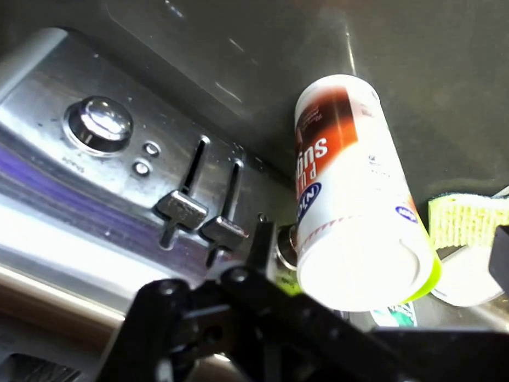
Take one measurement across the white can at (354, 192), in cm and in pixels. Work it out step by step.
Real span ~ 7.1 cm
Endpoints: (296, 193), (408, 192)
Span in pixels = sqrt((408 - 296)**2 + (193 - 192)**2) = 112 px
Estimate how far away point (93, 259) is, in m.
0.225
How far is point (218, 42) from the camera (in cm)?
32.2
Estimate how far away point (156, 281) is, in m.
0.106
